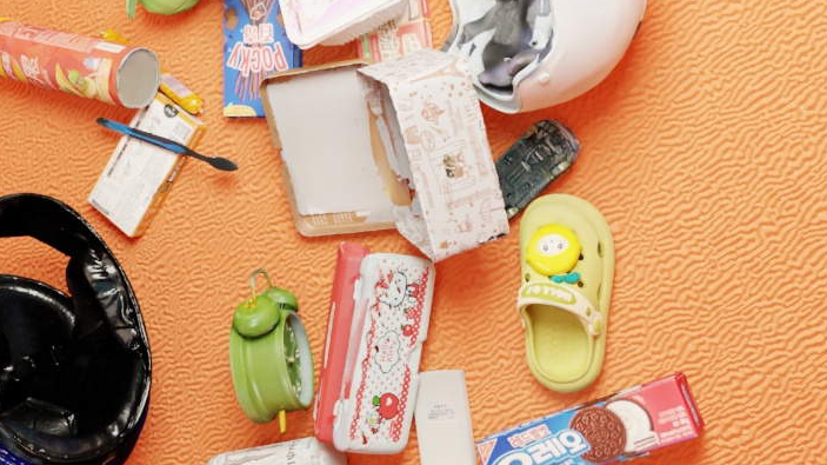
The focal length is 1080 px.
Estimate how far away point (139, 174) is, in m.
1.200
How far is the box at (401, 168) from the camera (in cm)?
104.9
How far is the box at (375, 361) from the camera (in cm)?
109.0
